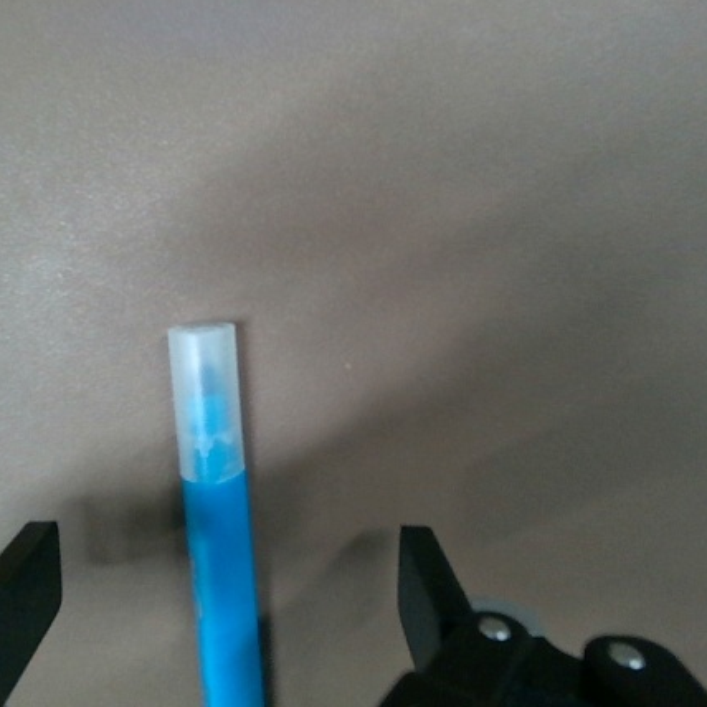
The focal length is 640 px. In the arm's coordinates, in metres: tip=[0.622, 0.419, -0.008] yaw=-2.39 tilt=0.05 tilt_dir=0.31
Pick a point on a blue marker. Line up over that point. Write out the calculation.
Blue marker: pixel (217, 550)
Where the gripper would land: (236, 545)
Error right in the image ≈ -0.003 m
Error up in the image ≈ 0.004 m
Image right, in the arm's axes = (cos(yaw), sin(yaw)) = (cos(-2.39), sin(-2.39)) = (-0.731, -0.683)
Image up, in the arm's axes = (-sin(yaw), cos(yaw)) = (0.683, -0.731)
Move = error right · image right + error up · image up = -0.003 · (-0.731, -0.683) + 0.004 · (0.683, -0.731) = (0.005, -0.001) m
Target = tip + move = (0.622, 0.419) + (0.005, -0.001) = (0.627, 0.418) m
Length of the move = √(0.005² + (-0.001)²) = 0.005 m
Lined up before moving (within 0.02 m)? 0.005 < 0.02, so yes
